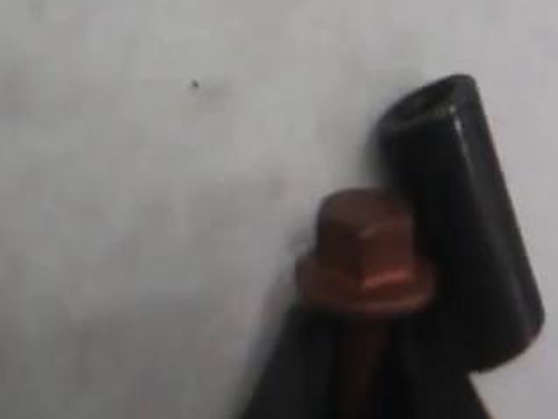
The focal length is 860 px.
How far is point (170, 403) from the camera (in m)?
0.125
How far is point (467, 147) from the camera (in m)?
0.120
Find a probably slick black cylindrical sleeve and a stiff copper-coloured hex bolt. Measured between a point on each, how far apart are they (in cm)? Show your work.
Probably slick black cylindrical sleeve: pixel (458, 213), depth ≈ 12.2 cm
Stiff copper-coloured hex bolt: pixel (368, 250), depth ≈ 10.2 cm
Difference across the image ≈ 1.3 cm
Depth difference = 12.2 − 10.2 = 2.0 cm
Total distance = √(difference across the image² + depth difference²) = √(1.3² + 2.0²) = 2.4 cm
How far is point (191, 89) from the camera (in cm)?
12.2
